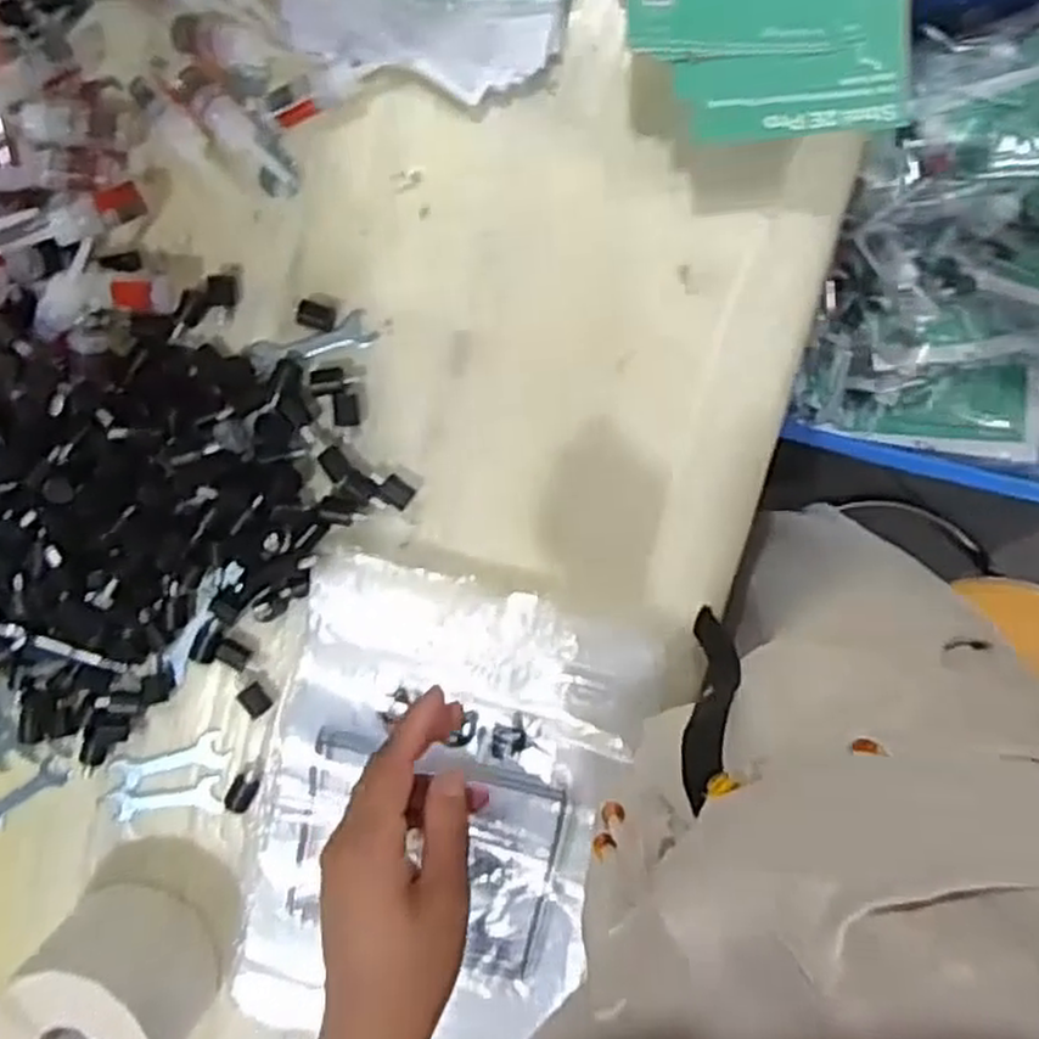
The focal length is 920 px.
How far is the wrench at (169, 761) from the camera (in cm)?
69.3
